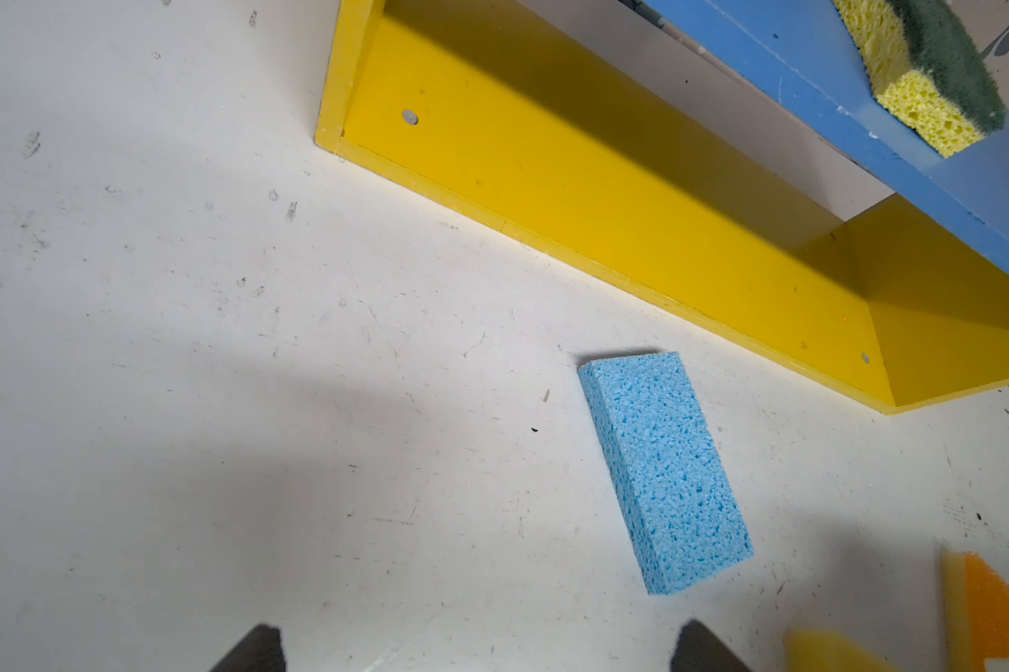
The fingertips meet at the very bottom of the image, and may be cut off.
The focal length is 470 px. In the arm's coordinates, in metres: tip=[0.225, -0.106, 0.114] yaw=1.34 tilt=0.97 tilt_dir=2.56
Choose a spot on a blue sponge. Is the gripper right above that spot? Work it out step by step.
Blue sponge: pixel (675, 496)
Spot straight below the gripper: (352, 621)
Gap right in the image ≈ 0.168 m
Gap up in the image ≈ 0.055 m
Image right, in the arm's axes = (cos(yaw), sin(yaw)) = (cos(1.34), sin(1.34)) = (0.229, 0.973)
Image up, in the arm's axes = (-sin(yaw), cos(yaw)) = (-0.973, 0.229)
Move = gap right * image right + gap up * image up = 0.168 * (0.229, 0.973) + 0.055 * (-0.973, 0.229) = (-0.015, 0.176) m
New position = tip + move = (0.225, -0.106) + (-0.015, 0.176) = (0.210, 0.070) m
Distance to move = sqrt((-0.015)^2 + 0.176^2) = 0.177 m
Lined up (within 0.02 m)? 0.177 >= 0.02, so no
